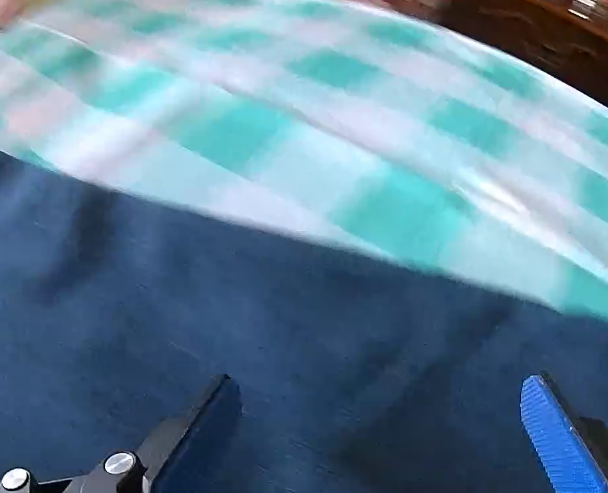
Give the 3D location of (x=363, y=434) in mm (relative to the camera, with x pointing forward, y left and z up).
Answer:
(121, -17, -60)

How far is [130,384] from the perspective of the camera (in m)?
0.131

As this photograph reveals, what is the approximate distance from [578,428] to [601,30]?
101.2 cm

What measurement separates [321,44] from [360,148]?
0.512ft

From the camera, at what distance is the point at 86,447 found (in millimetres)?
115

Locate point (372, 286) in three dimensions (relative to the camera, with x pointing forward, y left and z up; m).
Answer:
(0.157, -0.027, -0.016)

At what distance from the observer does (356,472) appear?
4.46 inches

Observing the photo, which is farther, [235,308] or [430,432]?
[235,308]

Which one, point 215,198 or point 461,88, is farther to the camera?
point 461,88

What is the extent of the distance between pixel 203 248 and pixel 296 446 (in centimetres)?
8.7

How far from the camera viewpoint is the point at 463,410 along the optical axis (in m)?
0.126

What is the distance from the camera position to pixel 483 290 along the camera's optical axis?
0.156 meters

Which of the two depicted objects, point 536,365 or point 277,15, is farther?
point 277,15

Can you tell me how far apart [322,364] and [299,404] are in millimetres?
17

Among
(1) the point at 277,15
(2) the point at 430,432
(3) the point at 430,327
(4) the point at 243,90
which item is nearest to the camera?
(2) the point at 430,432

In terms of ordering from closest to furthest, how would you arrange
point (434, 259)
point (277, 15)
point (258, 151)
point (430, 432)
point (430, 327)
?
point (430, 432) → point (430, 327) → point (434, 259) → point (258, 151) → point (277, 15)

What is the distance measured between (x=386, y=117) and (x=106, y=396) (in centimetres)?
22.7

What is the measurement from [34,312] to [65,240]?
3.8cm

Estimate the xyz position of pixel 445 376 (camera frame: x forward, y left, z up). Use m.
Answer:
(0.134, -0.049, -0.046)

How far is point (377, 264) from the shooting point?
6.45 inches

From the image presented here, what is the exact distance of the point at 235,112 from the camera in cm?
25.4

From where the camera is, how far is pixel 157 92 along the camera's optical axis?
0.272 meters

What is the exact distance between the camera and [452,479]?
0.111 meters
